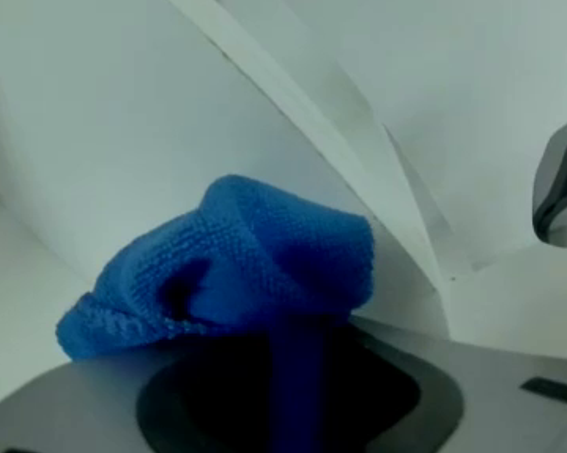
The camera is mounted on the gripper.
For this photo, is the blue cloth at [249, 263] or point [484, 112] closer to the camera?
The blue cloth at [249, 263].
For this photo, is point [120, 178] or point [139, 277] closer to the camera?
Point [139, 277].
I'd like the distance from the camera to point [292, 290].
0.081 m.
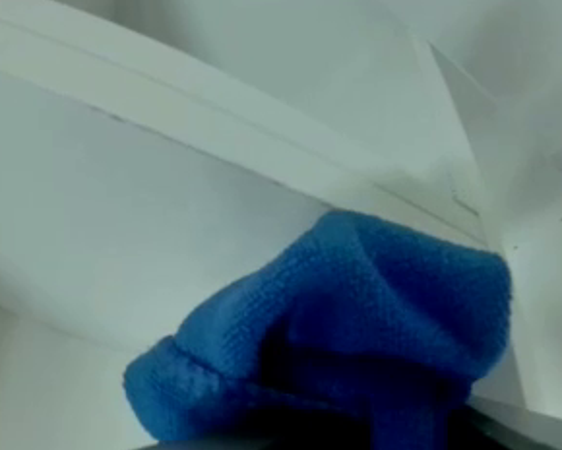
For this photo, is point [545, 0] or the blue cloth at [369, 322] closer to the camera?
The blue cloth at [369, 322].
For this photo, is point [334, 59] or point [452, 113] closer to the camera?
Point [452, 113].
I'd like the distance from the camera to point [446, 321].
0.065 m.
